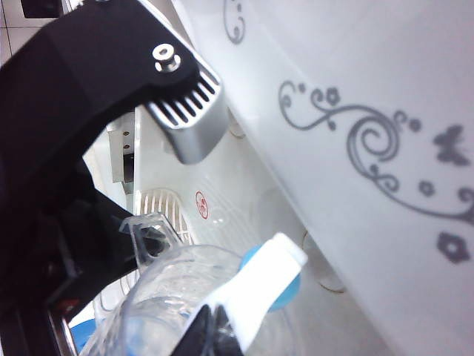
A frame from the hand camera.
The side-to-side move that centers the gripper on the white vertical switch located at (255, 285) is 1.3 centimeters right.
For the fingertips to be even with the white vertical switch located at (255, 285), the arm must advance 0.9 centimeters.
